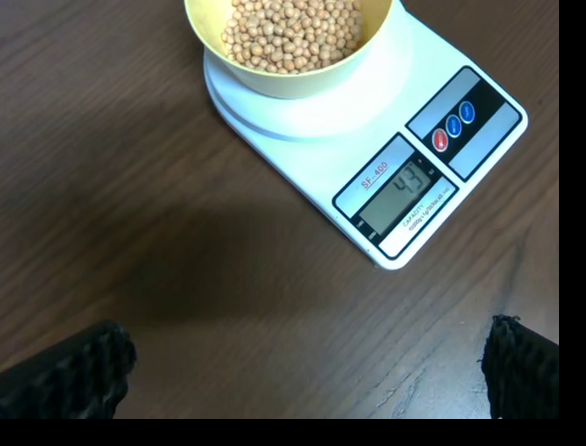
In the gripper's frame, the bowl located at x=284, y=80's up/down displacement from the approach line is 4.6 cm up.
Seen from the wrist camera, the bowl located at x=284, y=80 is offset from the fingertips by 1.4 cm to the left.
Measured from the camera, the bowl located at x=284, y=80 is 19.8 cm away.
